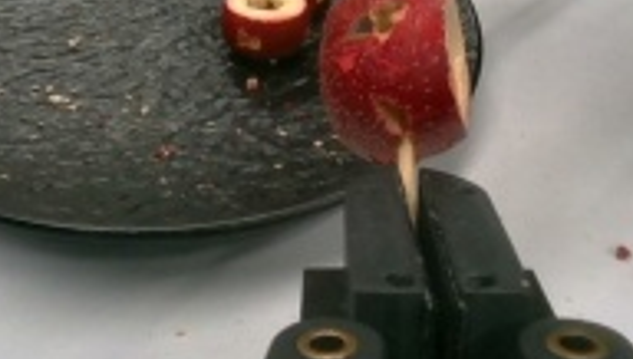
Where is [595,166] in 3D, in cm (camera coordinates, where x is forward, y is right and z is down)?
(23.4, 9.2, -0.4)

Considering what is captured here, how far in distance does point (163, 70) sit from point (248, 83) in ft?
0.10

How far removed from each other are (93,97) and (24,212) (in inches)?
2.44

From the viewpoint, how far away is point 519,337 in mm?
70

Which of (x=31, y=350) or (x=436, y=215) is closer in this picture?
(x=436, y=215)

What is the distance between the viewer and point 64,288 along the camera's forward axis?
0.611ft

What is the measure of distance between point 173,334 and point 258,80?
0.309 feet

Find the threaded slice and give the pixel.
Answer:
(390,67)

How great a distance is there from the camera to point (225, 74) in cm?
23.9

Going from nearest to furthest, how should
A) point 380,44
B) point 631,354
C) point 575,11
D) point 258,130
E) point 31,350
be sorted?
point 631,354 < point 380,44 < point 31,350 < point 258,130 < point 575,11

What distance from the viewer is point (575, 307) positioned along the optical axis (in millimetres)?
192

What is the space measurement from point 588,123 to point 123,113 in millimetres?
157

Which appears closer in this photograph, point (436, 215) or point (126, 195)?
point (436, 215)

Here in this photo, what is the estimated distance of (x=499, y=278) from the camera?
0.253ft

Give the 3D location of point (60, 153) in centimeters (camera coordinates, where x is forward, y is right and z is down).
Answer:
(20.2, -7.1, -0.7)

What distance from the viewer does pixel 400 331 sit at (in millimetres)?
78

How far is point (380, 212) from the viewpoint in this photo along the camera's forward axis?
9.3 centimetres

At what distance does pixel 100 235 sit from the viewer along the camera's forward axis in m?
0.17
